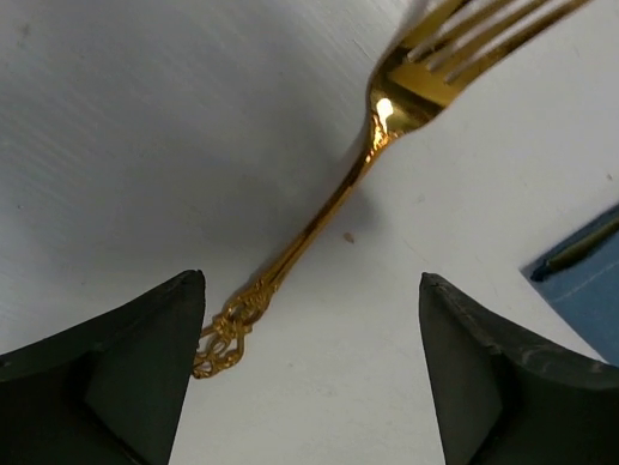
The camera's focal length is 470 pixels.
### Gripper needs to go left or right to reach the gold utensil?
right

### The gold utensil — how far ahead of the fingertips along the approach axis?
4.2 centimeters

